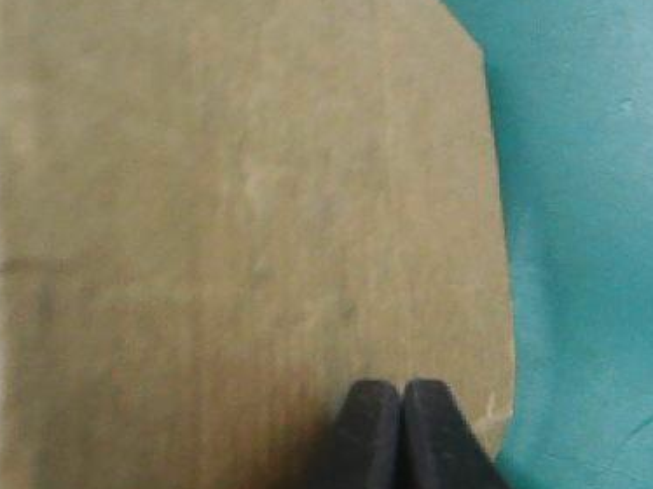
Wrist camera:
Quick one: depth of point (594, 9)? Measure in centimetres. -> 23.6
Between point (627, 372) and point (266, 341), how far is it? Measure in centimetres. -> 15.8
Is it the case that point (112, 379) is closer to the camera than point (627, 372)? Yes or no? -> yes
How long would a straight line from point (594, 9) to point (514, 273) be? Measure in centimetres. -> 7.8
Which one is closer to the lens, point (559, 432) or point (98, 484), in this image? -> point (98, 484)
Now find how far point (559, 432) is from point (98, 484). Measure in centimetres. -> 18.8
